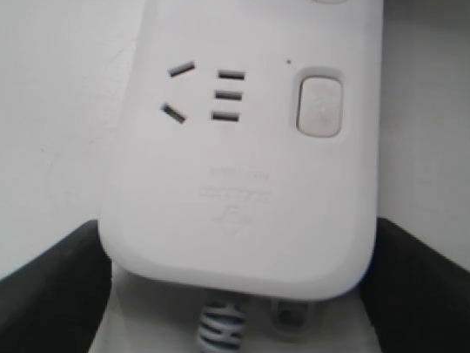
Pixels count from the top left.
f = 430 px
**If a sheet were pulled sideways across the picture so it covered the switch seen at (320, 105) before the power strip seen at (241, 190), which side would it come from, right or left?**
Right

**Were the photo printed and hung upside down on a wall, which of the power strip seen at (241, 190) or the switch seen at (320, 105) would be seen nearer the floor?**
The switch

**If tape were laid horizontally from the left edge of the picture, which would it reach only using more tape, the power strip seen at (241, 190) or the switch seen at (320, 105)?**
The switch

